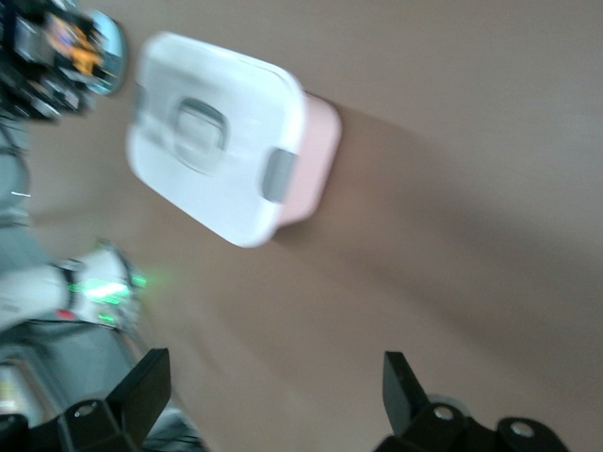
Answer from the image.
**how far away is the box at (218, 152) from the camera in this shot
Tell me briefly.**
I'd estimate 50.0 cm.

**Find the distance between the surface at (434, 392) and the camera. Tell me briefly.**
Around 51.7 cm.

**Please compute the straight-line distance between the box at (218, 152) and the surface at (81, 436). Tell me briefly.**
They're about 43.9 cm apart.

